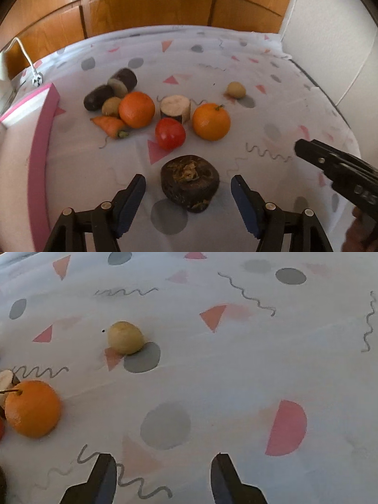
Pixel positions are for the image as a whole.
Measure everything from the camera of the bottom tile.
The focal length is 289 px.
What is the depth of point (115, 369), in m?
0.212
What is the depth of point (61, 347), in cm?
24.5
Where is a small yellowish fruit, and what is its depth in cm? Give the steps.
Pixel: (125, 337)
Endpoints: (116, 322), (132, 354)
Span in the image = sqrt((132 - 116)^2 + (354 - 322)^2) = 36 px
True span: about 2.7 cm
Distance from the camera = focal length * true span / span in the image = 289 * 2.7 / 36 = 21.7 cm
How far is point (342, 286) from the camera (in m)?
0.218
